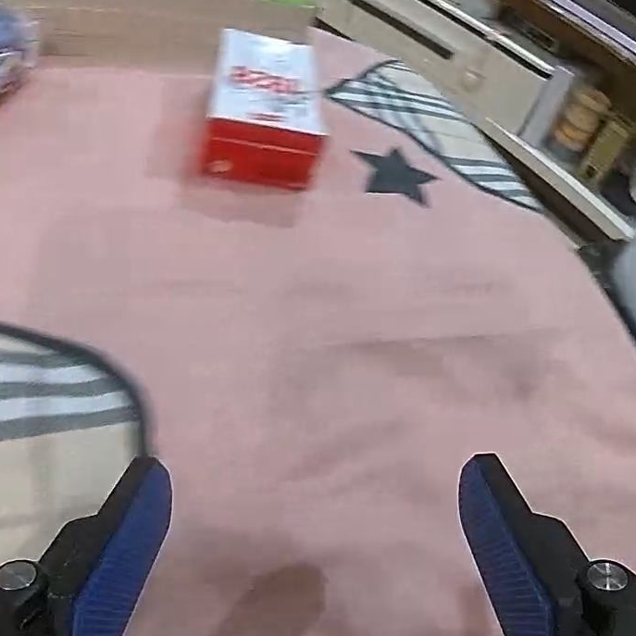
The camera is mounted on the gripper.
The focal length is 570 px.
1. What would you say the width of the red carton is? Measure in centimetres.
That'd be about 4 centimeters.
